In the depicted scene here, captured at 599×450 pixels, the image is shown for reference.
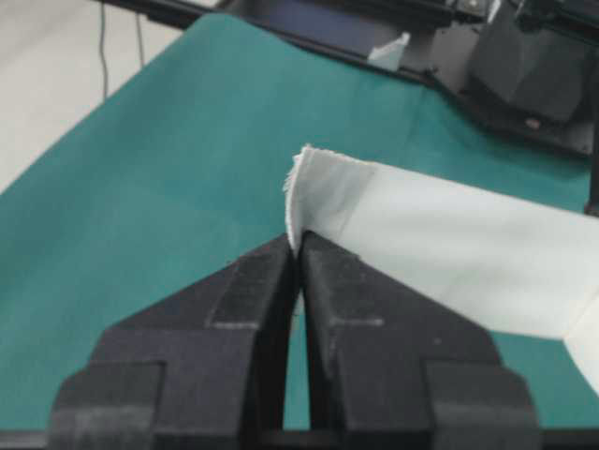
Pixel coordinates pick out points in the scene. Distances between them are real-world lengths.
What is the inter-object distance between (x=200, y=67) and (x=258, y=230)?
7.71 inches

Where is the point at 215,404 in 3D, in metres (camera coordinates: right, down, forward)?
(-0.009, 0.019, 0.067)

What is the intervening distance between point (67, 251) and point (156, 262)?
0.052m

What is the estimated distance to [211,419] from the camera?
65 millimetres

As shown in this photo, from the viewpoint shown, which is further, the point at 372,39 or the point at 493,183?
the point at 372,39

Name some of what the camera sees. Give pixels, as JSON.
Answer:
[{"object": "strip", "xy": [314, 187]}]

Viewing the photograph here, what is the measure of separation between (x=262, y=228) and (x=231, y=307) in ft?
1.018

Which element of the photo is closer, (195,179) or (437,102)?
(195,179)

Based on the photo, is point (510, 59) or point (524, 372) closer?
point (524, 372)

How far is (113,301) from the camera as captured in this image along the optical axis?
343 mm

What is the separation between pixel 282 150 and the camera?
1.519ft

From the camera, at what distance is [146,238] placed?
37.9 cm

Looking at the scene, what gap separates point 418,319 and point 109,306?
11.13 inches

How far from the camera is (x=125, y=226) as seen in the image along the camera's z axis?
383mm

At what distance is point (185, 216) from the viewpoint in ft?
1.305

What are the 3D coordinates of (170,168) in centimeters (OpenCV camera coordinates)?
(-8.8, -4.6, 42.8)

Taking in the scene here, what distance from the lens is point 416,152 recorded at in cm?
48.9

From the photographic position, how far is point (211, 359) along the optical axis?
0.074 meters
